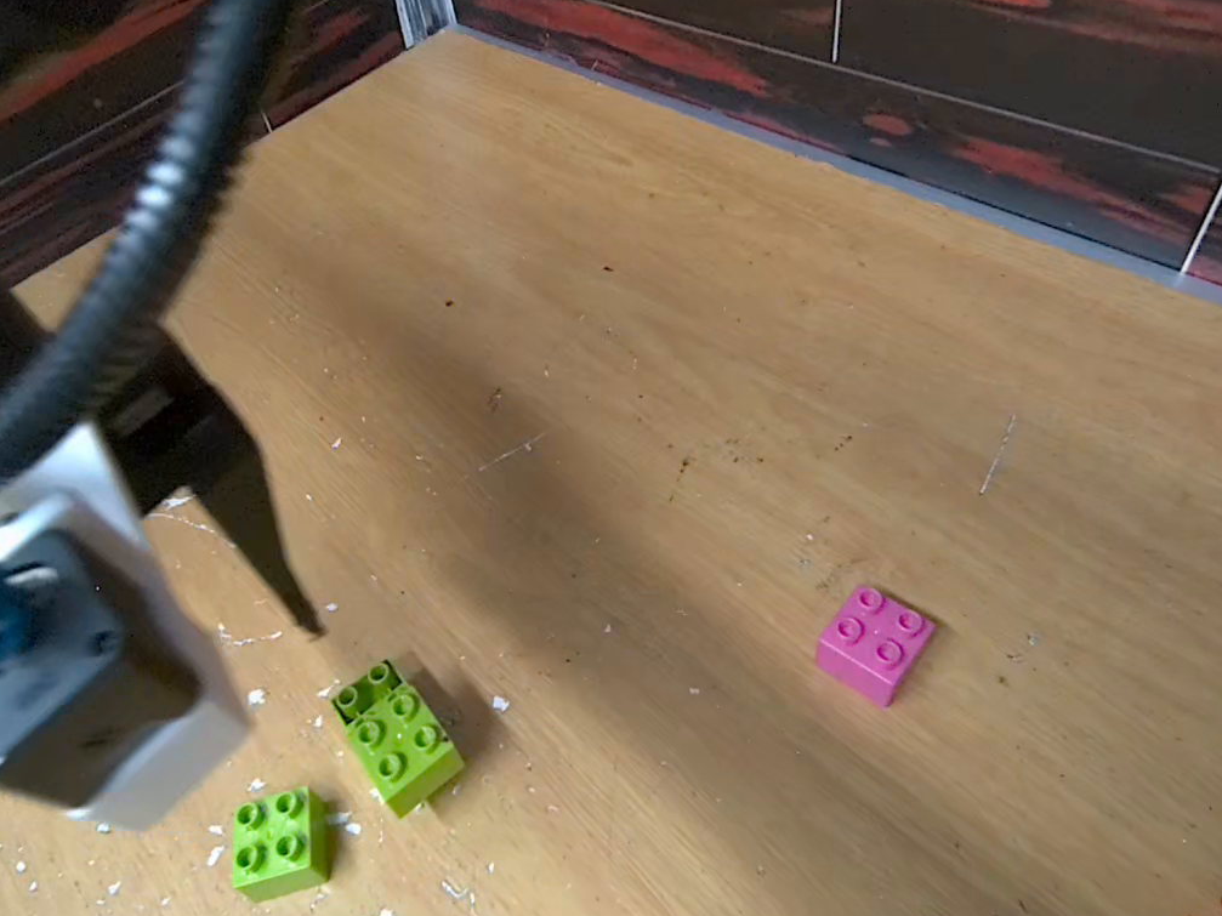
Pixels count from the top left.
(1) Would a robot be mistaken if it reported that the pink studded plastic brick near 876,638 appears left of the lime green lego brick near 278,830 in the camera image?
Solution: yes
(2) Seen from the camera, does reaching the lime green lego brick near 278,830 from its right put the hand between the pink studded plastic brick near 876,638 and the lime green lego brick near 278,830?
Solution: yes
